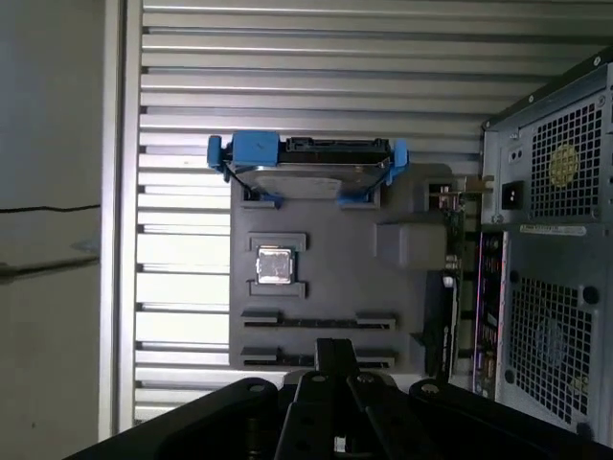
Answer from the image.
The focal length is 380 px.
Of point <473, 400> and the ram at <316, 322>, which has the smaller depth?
point <473, 400>

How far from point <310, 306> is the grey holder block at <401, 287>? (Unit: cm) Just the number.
9.1

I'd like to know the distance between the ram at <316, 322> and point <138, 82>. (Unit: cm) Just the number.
29.8

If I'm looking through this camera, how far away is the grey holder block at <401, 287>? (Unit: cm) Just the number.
37.0

